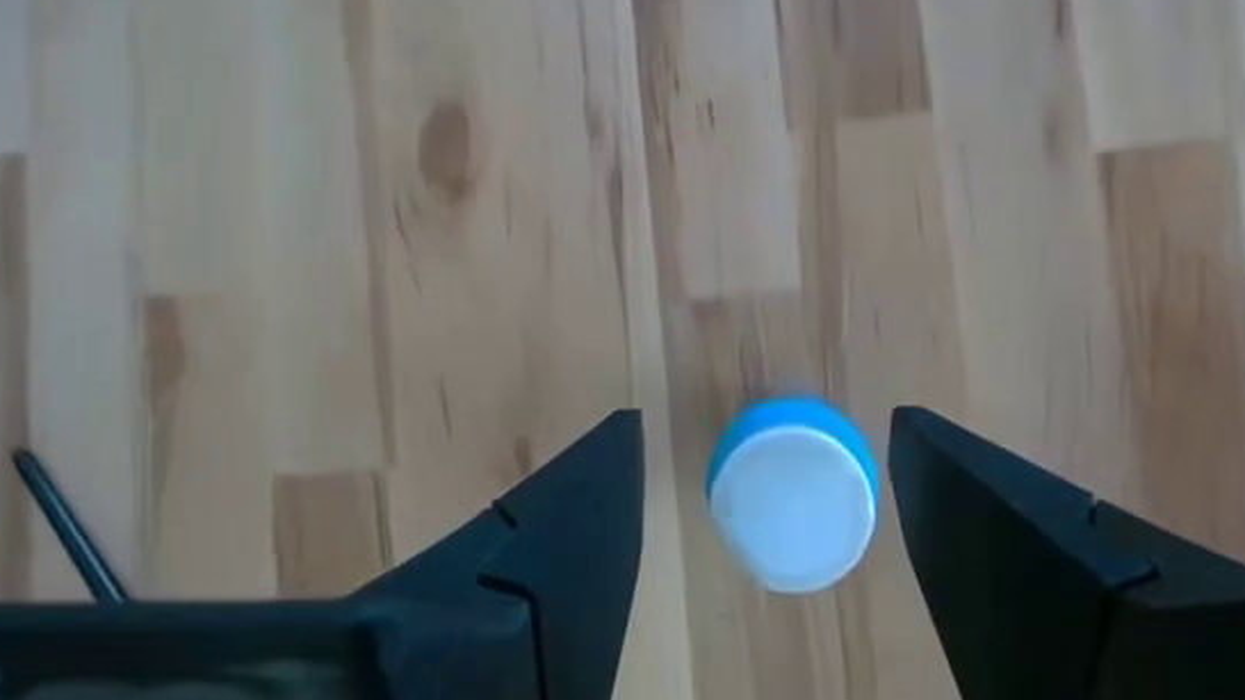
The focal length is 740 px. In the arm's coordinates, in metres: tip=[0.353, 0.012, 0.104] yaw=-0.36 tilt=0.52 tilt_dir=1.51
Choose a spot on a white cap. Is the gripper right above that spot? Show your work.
White cap: pixel (792, 495)
Going straight down, the gripper lands at: (784, 429)
Gap right in the image ≈ 0.001 m
Gap up in the image ≈ -0.010 m
Image right, in the arm's axes = (cos(yaw), sin(yaw)) = (cos(-0.36), sin(-0.36)) = (0.936, -0.352)
Image up, in the arm's axes = (-sin(yaw), cos(yaw)) = (0.352, 0.936)
Move = gap right × image right + gap up × image up = 0.001 × (0.936, -0.352) + (-0.010) × (0.352, 0.936) = (-0.003, -0.010) m
Goal = tip + move = (0.353, 0.012) + (-0.003, -0.010) = (0.350, 0.002) m
Length of the move = √((-0.003)² + (-0.010)²) = 0.010 m
Lined up (within 0.02 m)? 0.010 < 0.02, so yes
